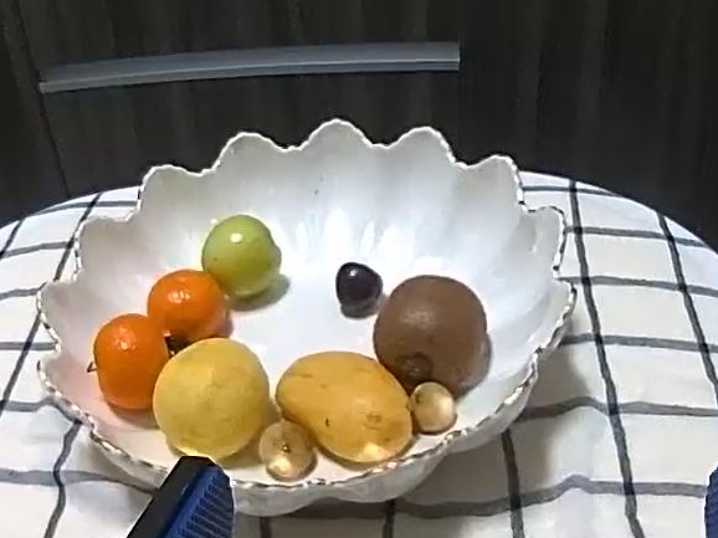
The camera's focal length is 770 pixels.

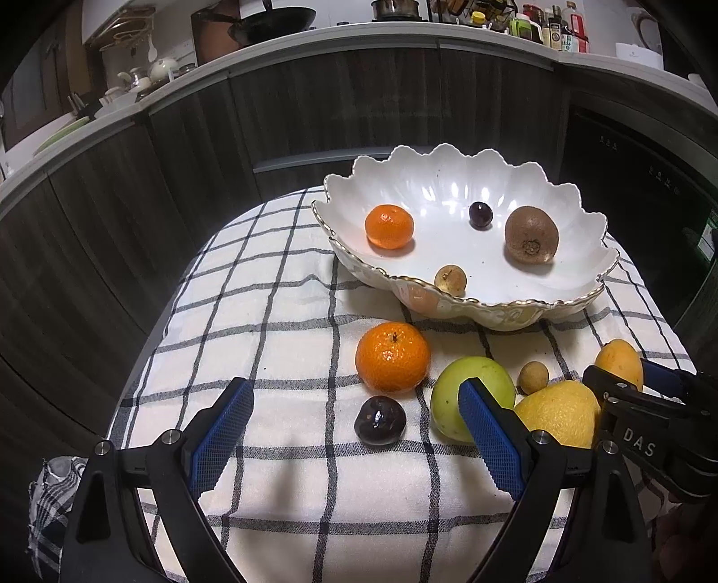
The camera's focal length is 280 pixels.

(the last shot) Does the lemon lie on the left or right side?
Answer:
Right.
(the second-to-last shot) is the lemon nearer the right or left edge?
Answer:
Left.
